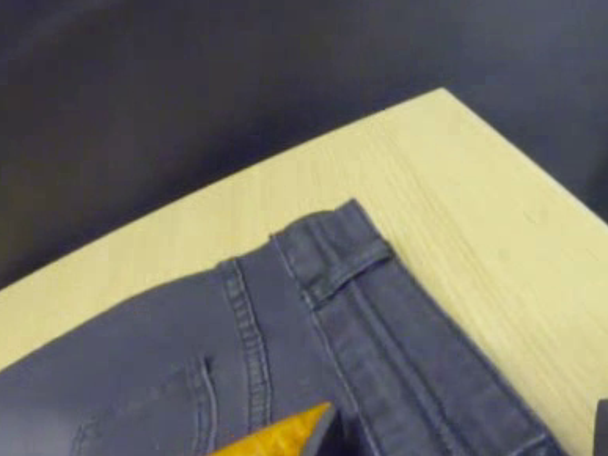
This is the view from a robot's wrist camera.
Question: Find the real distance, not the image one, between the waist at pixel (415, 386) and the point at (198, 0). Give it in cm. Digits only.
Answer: 34.9

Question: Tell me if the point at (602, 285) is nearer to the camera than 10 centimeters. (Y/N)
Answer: N

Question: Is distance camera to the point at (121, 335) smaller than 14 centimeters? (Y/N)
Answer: N

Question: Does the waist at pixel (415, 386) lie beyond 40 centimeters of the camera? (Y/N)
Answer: N

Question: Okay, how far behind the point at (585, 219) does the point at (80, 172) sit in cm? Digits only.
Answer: 22.0

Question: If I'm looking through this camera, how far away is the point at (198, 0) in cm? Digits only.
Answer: 35.8

